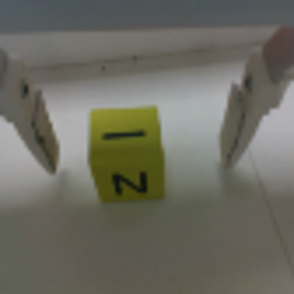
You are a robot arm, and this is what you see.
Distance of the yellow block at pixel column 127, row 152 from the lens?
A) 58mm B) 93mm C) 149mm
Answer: C
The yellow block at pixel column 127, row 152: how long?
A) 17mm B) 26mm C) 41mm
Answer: C
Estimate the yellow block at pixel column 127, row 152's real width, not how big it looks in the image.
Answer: 28mm.
